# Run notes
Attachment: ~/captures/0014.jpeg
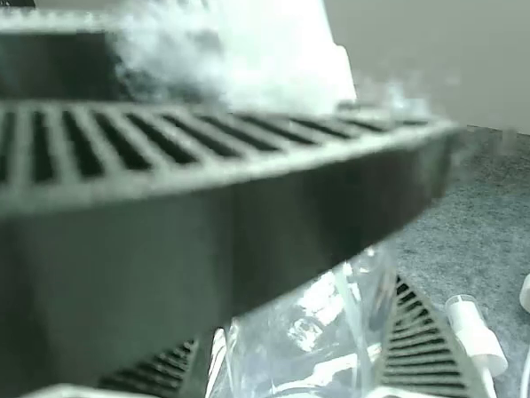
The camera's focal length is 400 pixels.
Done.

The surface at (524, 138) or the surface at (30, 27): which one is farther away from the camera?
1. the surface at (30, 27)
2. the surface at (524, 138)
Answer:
2. the surface at (524, 138)
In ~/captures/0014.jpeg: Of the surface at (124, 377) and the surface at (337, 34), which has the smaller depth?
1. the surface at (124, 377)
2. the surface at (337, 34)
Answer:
1. the surface at (124, 377)
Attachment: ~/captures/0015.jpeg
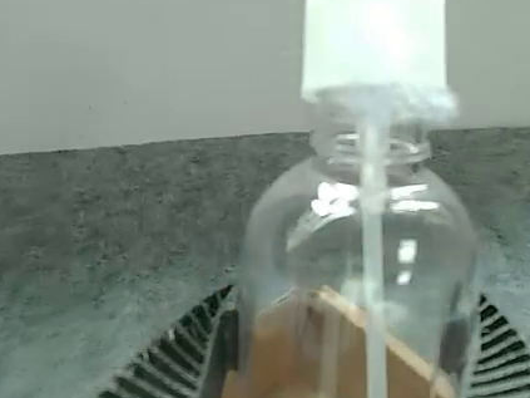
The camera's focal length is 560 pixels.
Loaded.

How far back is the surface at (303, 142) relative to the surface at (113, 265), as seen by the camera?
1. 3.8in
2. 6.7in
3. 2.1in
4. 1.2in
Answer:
1. 3.8in
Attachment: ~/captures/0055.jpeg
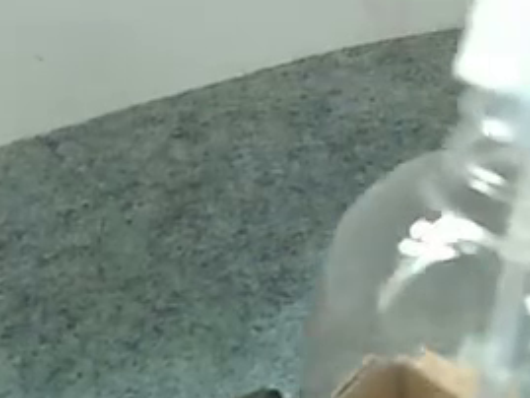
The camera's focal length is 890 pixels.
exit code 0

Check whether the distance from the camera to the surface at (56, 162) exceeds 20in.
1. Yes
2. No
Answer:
2. No
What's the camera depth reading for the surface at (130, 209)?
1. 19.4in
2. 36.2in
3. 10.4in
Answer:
3. 10.4in
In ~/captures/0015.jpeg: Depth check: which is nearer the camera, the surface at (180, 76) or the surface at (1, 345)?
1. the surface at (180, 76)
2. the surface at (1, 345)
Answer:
2. the surface at (1, 345)
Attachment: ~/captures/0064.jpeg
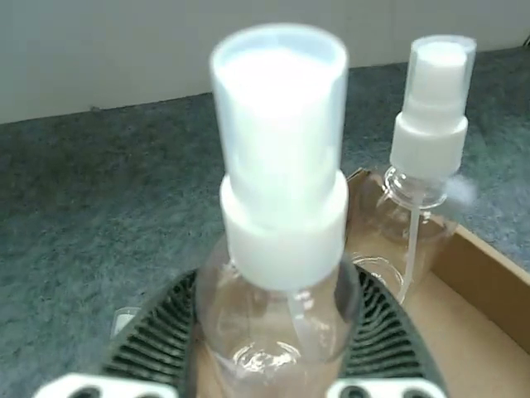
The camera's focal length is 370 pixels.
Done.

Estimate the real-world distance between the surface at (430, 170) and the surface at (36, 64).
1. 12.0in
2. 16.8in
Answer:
1. 12.0in
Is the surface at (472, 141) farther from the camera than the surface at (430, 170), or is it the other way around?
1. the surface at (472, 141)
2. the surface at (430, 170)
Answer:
1. the surface at (472, 141)
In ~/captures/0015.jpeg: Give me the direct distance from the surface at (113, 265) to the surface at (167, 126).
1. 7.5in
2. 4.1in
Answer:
2. 4.1in
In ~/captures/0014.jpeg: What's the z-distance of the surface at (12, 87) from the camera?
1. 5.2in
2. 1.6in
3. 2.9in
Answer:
3. 2.9in
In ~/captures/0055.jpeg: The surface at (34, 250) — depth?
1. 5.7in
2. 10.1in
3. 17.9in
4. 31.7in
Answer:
2. 10.1in
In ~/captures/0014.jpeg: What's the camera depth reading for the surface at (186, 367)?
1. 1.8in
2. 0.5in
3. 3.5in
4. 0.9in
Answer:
3. 3.5in
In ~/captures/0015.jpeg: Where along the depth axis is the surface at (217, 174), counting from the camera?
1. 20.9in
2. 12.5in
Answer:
2. 12.5in
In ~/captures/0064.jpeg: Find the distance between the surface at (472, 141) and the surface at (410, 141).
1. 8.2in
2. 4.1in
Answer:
1. 8.2in
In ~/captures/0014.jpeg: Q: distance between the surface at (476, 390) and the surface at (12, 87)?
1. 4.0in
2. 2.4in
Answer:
1. 4.0in
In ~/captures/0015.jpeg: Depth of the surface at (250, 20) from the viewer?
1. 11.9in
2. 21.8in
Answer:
1. 11.9in
